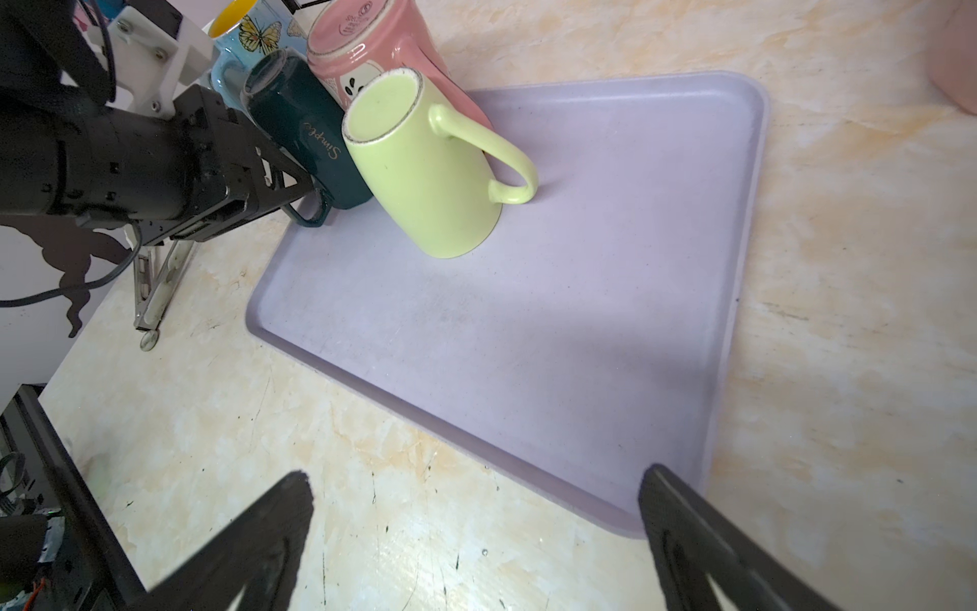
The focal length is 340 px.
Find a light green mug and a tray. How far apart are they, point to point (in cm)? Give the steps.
Light green mug: at (415, 145), depth ≈ 20.1 cm
Tray: at (547, 346), depth ≈ 21.8 cm
Difference across the image ≈ 13.9 cm
Depth difference = 21.8 - 20.1 = 1.7 cm
Total distance = √(difference across the image² + depth difference²) = √(13.9² + 1.7²) = 14.0 cm
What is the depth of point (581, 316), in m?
0.216
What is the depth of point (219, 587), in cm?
6.4
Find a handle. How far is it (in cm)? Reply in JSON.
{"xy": [449, 123], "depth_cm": 19.9}
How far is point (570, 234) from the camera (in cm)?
24.1
